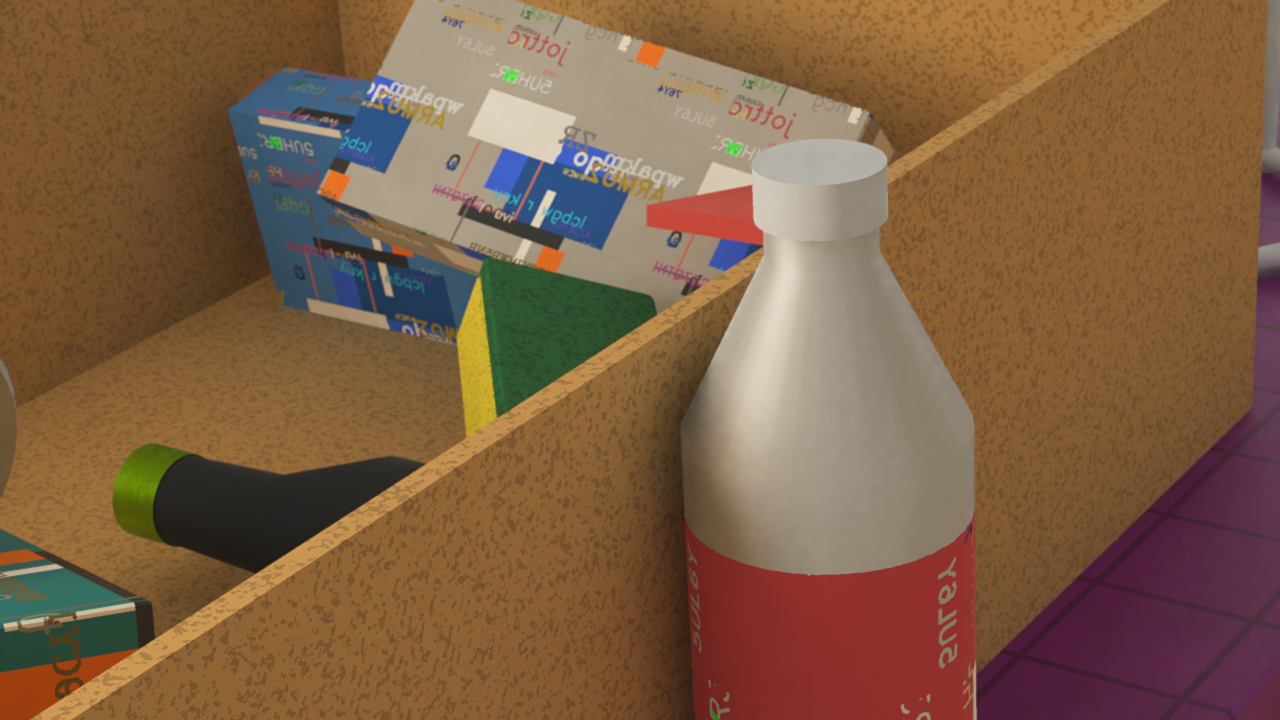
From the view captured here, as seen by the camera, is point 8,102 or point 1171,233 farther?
point 8,102

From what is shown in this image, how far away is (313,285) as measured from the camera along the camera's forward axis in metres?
1.103

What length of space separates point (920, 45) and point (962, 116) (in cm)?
2.9

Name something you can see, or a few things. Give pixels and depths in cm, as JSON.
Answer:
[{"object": "box", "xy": [561, 146], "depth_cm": 95.0}]

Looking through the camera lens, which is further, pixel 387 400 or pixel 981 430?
pixel 387 400

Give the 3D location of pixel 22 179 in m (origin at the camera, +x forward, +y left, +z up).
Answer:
(1.025, 0.222, 0.065)

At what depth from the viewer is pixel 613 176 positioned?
94.0cm

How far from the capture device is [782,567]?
0.636m

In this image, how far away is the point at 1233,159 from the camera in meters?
0.937

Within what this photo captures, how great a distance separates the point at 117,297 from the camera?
1.078m

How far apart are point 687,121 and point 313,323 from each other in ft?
0.744

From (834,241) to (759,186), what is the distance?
0.067 feet

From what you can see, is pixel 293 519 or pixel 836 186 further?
pixel 293 519

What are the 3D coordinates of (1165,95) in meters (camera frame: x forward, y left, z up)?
(0.879, -0.162, 0.082)

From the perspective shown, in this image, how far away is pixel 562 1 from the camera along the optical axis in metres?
1.092

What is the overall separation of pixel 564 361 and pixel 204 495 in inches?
4.90

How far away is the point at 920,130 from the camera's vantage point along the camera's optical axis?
102.3cm

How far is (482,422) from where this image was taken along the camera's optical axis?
32.56 inches
